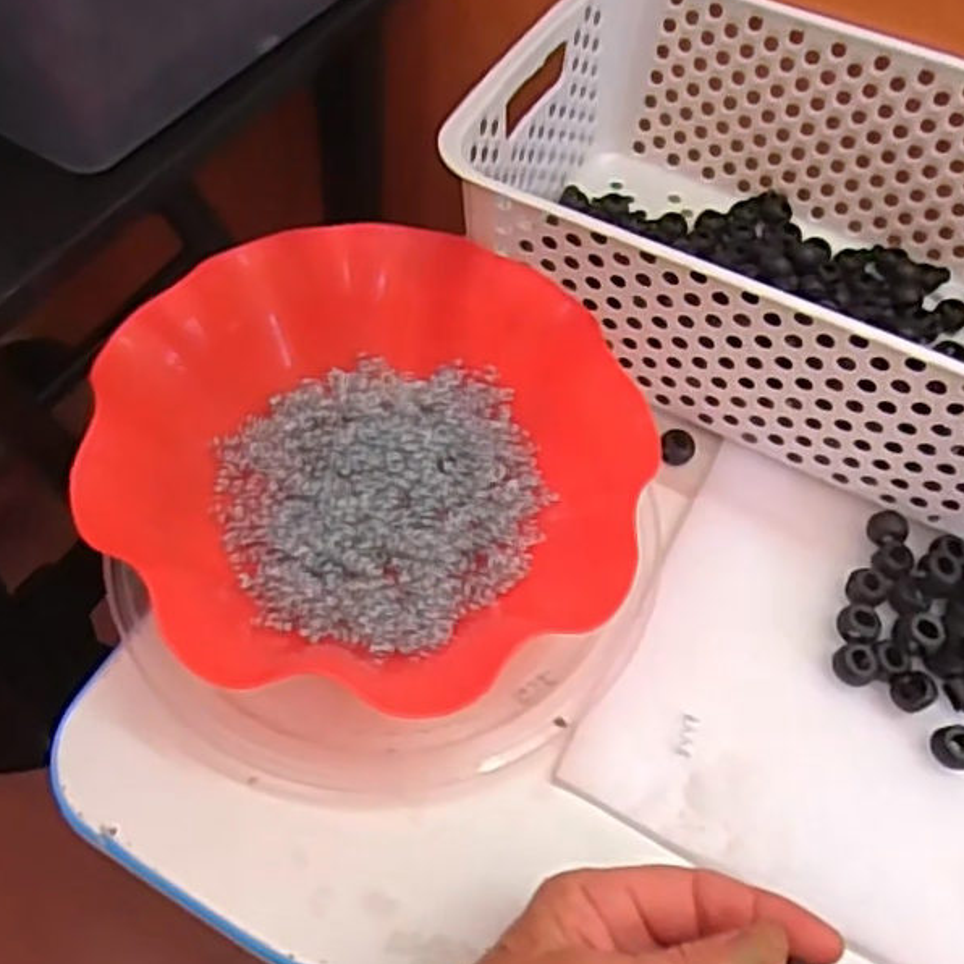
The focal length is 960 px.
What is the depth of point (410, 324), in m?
0.378
